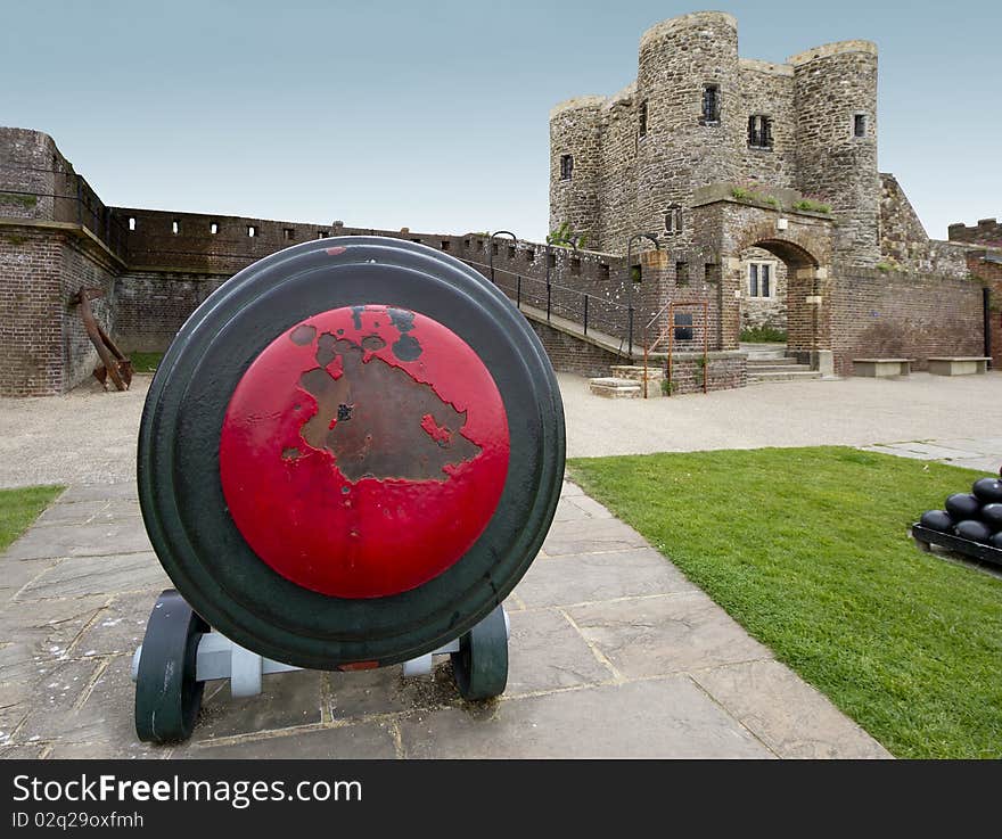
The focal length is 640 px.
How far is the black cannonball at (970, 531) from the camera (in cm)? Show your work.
Edge pixels: (954, 525), (990, 536)
Real span ≈ 19.6 cm
Apparent span = √((990 - 954)² + (536 - 525)²) = 38 px
Depth = focal length × real span / apparent span = 640 × 19.6 / 38 = 330.1 cm
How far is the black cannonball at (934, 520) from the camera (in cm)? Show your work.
Edge pixels: (920, 517), (954, 524)
Real span ≈ 18.9 cm
Apparent span = √((954 - 920)² + (524 - 517)²) = 35 px
Depth = focal length × real span / apparent span = 640 × 18.9 / 35 = 345.6 cm
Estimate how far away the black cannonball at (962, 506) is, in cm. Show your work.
Edge pixels: (944, 506), (980, 506)
Real span ≈ 19.6 cm
Apparent span = 980 - 944 = 36 px
Depth = focal length × real span / apparent span = 640 × 19.6 / 36 = 348.4 cm
